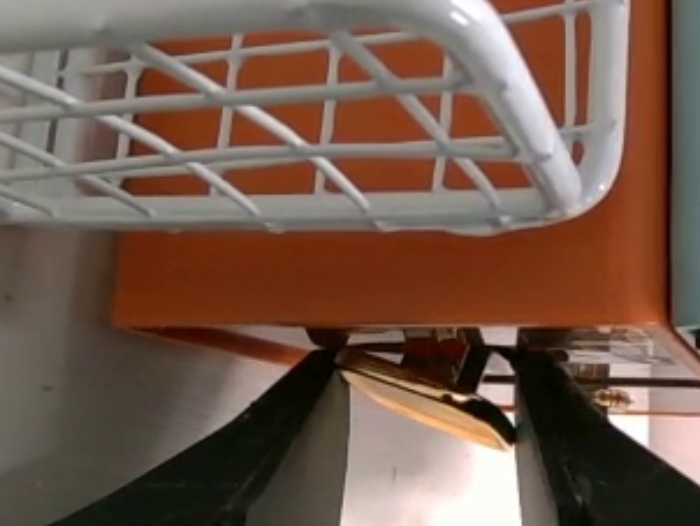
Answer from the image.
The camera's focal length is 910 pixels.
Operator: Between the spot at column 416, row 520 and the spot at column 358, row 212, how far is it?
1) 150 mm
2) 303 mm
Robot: 1) 150 mm
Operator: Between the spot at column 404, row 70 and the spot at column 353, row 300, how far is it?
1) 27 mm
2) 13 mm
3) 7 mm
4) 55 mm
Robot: 1) 27 mm
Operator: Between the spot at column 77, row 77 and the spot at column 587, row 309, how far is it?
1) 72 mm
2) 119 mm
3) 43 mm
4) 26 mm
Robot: 1) 72 mm
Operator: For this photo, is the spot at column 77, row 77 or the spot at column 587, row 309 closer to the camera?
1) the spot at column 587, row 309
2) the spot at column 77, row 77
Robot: 1) the spot at column 587, row 309
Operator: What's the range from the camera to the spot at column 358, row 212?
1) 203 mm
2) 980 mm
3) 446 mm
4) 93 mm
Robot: 4) 93 mm
